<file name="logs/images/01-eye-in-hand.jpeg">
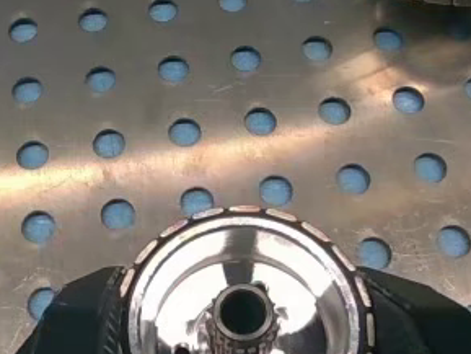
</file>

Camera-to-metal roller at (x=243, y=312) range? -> 9.0cm
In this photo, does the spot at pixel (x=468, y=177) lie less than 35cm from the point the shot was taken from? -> yes
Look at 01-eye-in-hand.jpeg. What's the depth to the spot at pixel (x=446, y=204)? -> 14.5cm
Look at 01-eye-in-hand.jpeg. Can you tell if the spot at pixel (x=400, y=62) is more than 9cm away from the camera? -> yes
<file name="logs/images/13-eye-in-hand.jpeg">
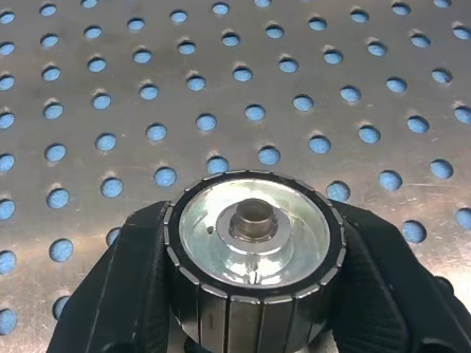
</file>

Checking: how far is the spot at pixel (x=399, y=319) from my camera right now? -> 6.5cm
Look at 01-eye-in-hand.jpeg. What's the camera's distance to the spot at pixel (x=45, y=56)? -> 15.6cm
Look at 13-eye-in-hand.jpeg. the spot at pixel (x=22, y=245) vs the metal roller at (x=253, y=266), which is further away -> the spot at pixel (x=22, y=245)
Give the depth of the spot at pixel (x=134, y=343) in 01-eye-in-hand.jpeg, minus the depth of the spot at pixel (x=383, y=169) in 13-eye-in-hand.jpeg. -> -4.6cm
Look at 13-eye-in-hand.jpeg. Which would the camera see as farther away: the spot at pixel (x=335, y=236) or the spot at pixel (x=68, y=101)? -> the spot at pixel (x=68, y=101)
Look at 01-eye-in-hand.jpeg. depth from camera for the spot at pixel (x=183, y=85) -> 15.5cm
